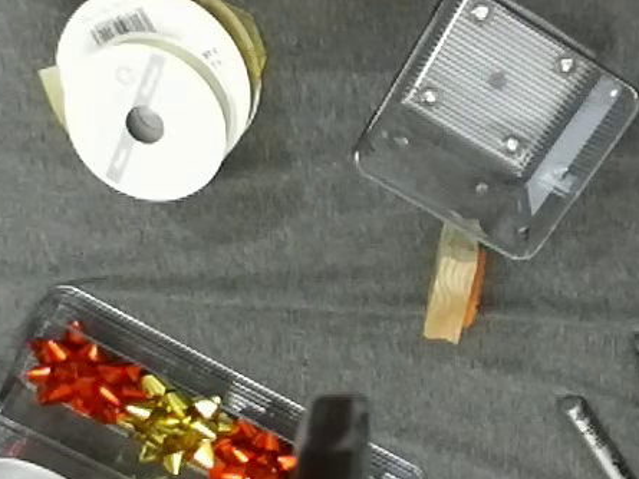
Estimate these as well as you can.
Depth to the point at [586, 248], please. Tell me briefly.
It's about 58.4 centimetres away.
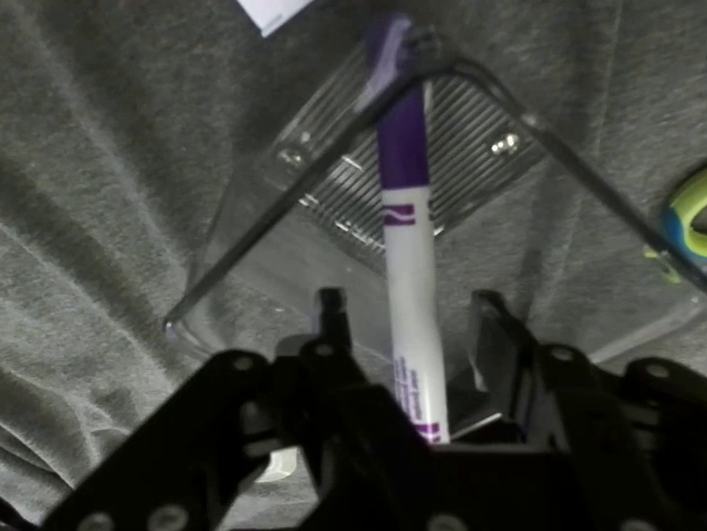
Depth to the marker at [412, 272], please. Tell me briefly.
It's about 15.9 centimetres away.
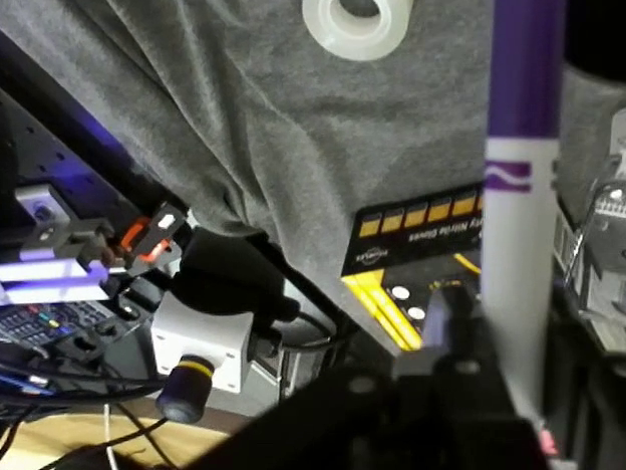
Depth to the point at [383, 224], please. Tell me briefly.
It's about 47.7 centimetres away.
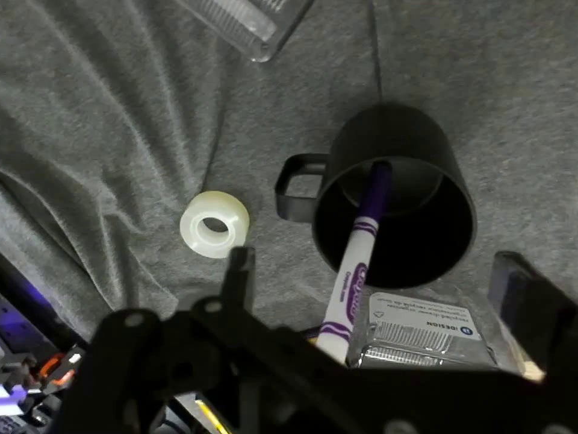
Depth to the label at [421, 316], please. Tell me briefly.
It's about 34.9 centimetres away.
